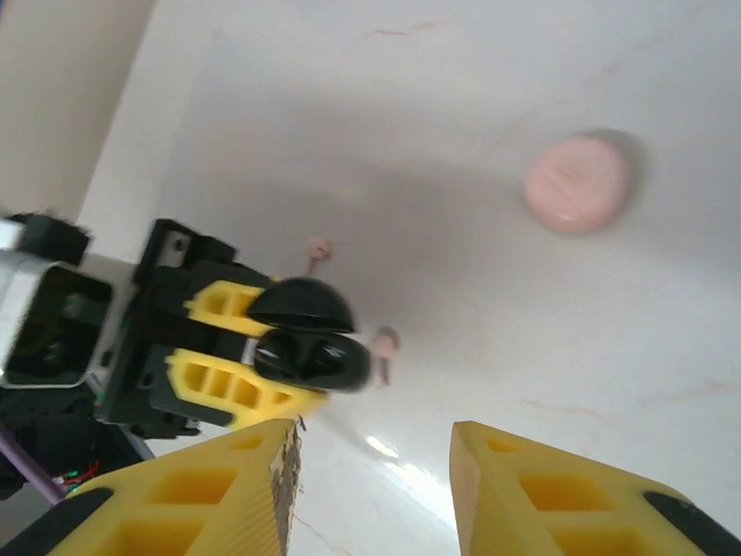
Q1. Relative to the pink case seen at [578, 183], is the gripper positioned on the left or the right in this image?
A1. Left

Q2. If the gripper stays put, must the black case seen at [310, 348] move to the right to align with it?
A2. Yep

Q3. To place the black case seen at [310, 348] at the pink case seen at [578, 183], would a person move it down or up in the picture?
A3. Up

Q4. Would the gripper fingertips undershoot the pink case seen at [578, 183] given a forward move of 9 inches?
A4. Nope

